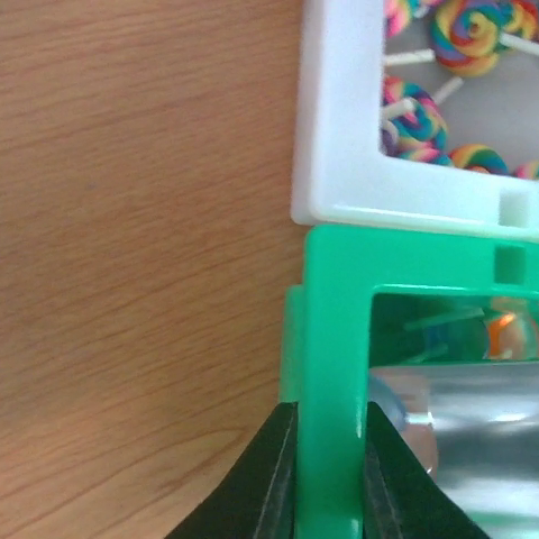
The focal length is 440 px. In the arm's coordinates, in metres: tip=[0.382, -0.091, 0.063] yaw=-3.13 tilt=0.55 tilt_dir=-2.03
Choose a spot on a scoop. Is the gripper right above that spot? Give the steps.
Scoop: pixel (531, 427)
Spot straight below the gripper: (328, 430)
Offset right in the picture ≈ 0.063 m
Offset up in the picture ≈ -0.008 m
Picture right, in the arm's axes = (cos(yaw), sin(yaw)) = (cos(-3.13), sin(-3.13)) = (-1.000, -0.012)
Picture up, in the arm's axes = (-sin(yaw), cos(yaw)) = (0.012, -1.000)
Move = offset right * picture right + offset up * picture up = 0.063 * (-1.000, -0.012) + (-0.008) * (0.012, -1.000) = (-0.063, 0.007) m
Goal = tip + move = (0.382, -0.091) + (-0.063, 0.007) = (0.319, -0.084) m
Distance to move = sqrt((-0.063)^2 + 0.007^2) = 0.063 m
Lined up (within 0.02 m)? 0.063 >= 0.02, so no
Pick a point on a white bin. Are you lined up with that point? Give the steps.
White bin: pixel (340, 112)
Spot straight below the gripper: (328, 430)
Offset right in the picture ≈ -0.004 m
Offset up in the picture ≈ 0.061 m
Picture right, in the arm's axes = (cos(yaw), sin(yaw)) = (cos(-3.13), sin(-3.13)) = (-1.000, -0.012)
Picture up, in the arm's axes = (-sin(yaw), cos(yaw)) = (0.012, -1.000)
Move = offset right * picture right + offset up * picture up = -0.004 * (-1.000, -0.012) + 0.061 * (0.012, -1.000) = (0.005, -0.061) m
Goal = tip + move = (0.382, -0.091) + (0.005, -0.061) = (0.387, -0.152) m
Distance to move = sqrt(0.005^2 + (-0.061)^2) = 0.061 m
Lined up (within 0.02 m)? 0.061 >= 0.02, so no
